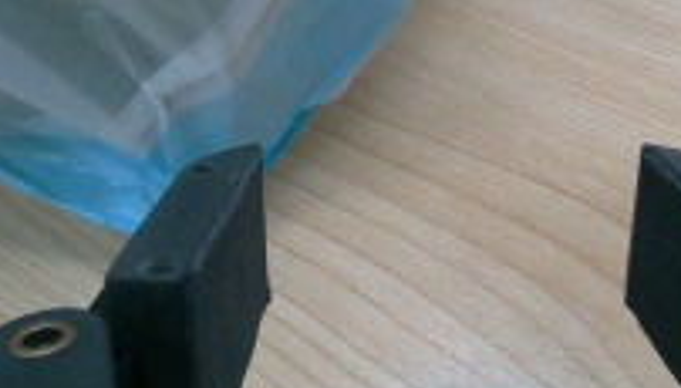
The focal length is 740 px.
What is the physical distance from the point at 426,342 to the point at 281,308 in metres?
0.03

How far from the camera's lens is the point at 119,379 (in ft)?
0.24

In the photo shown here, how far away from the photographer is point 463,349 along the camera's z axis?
0.493 feet

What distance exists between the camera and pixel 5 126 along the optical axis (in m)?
0.17

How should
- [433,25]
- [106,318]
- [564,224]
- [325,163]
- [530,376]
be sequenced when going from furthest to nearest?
[433,25] > [325,163] > [564,224] > [530,376] > [106,318]

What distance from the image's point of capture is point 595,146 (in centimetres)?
18.1

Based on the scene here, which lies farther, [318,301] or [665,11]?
[665,11]

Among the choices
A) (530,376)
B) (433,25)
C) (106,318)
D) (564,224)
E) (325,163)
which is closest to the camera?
(106,318)

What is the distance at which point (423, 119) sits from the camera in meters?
0.20

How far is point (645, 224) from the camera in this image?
0.10 meters

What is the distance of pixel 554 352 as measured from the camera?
0.481 feet

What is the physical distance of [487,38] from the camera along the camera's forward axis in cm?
21.4

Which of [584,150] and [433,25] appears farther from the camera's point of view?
[433,25]

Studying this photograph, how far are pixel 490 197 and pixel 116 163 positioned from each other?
0.09 meters

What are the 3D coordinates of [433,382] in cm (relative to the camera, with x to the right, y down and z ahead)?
(1.9, 3.7, 14.7)

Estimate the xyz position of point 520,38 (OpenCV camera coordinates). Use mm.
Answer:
(54, -46, 212)

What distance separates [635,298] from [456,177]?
3.21 inches

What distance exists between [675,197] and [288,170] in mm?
118

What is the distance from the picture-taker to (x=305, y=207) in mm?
182

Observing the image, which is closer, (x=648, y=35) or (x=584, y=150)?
(x=584, y=150)

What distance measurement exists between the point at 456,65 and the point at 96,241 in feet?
0.35

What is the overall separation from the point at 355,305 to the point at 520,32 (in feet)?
0.34

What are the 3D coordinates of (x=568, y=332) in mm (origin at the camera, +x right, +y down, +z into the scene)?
(47, 28, 149)
